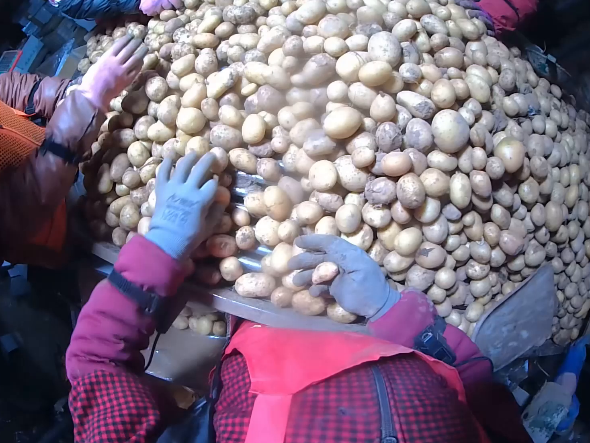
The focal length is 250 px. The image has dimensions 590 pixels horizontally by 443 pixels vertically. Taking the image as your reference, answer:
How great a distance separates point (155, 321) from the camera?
0.922 feet

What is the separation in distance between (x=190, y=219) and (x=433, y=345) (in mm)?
354

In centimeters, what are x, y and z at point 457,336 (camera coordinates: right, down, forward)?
(23.9, 16.7, 27.7)

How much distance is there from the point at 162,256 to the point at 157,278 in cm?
2.7

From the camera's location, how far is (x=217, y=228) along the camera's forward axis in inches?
15.30

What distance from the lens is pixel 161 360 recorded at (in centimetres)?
48.4

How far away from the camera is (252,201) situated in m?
0.402

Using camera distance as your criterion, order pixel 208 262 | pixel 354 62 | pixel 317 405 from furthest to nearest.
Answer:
1. pixel 208 262
2. pixel 354 62
3. pixel 317 405

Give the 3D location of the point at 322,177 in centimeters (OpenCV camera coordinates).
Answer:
(3.7, -6.0, 33.1)

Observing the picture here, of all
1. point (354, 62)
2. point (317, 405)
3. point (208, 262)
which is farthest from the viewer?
point (208, 262)

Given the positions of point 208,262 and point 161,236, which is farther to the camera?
point 208,262

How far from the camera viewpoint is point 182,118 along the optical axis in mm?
364

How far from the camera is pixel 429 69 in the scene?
274 mm

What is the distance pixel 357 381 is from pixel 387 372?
3.4 centimetres

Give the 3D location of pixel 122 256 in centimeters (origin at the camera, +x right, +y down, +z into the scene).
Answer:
(-21.8, 4.2, 25.5)

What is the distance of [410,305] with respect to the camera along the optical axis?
0.283 m

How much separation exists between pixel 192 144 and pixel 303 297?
12.29 inches

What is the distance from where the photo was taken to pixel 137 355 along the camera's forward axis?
240 millimetres

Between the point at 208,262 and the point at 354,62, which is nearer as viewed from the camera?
the point at 354,62

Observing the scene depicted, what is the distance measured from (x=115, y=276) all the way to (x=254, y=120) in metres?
0.315

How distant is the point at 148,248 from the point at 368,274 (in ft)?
0.907

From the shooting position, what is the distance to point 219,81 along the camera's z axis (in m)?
0.371
